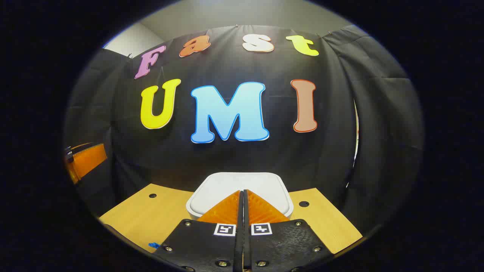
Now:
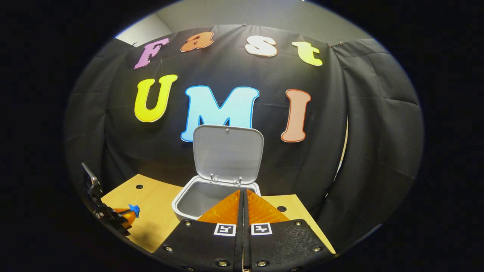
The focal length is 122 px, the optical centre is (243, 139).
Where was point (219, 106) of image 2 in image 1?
[227, 104]
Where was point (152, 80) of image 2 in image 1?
[156, 87]
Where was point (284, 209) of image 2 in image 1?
[307, 204]
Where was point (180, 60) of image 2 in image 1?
[181, 65]
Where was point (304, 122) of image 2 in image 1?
[314, 111]
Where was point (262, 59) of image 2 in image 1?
[261, 55]
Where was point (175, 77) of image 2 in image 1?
[178, 81]
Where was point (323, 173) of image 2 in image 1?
[341, 162]
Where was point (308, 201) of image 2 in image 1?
[330, 192]
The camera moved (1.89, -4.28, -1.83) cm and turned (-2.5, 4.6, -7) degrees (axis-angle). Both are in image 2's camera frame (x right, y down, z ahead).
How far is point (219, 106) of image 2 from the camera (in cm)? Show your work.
In image 1: (227, 104)
Lens distortion: too large to triangulate
Depth by eye ≈ 50.1 cm
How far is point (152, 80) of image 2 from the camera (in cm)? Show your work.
In image 1: (156, 87)
Lens distortion: too large to triangulate
Depth by eye ≈ 46.7 cm
